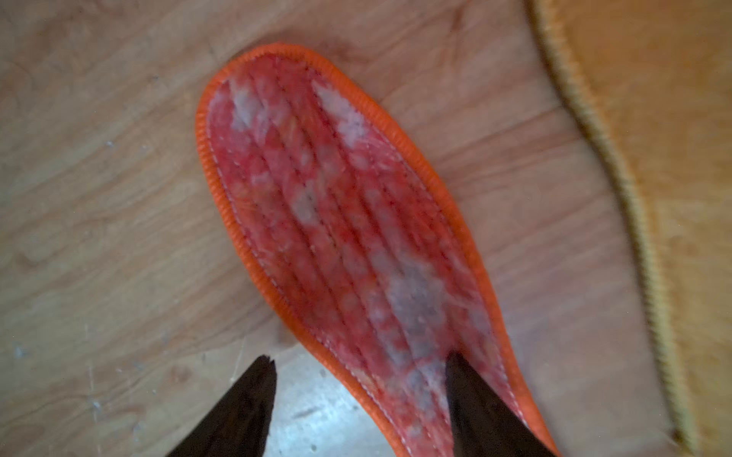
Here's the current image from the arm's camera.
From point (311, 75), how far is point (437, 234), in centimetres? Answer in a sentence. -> The distance is about 6.7 centimeters.
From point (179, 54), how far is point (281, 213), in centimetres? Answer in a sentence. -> The distance is about 6.7 centimeters.
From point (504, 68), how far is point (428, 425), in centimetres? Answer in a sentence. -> The distance is about 12.3 centimeters.
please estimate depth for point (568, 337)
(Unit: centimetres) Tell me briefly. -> 9.4 centimeters.
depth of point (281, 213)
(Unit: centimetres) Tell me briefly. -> About 9.5 centimeters.
